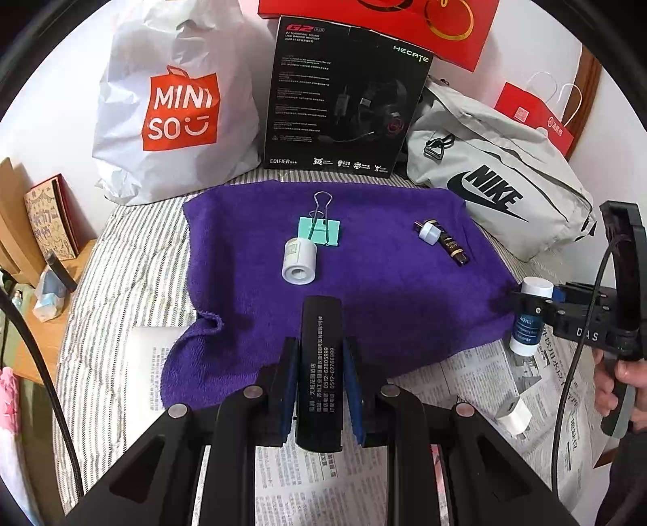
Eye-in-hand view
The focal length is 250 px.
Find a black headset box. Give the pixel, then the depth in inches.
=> x=344, y=96, 10.4 in
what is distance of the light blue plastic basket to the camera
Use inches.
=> I don't see any light blue plastic basket in this image.
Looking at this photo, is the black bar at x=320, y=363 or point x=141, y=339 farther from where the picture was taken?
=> Point x=141, y=339.
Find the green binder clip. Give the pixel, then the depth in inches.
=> x=319, y=228, 9.8 in
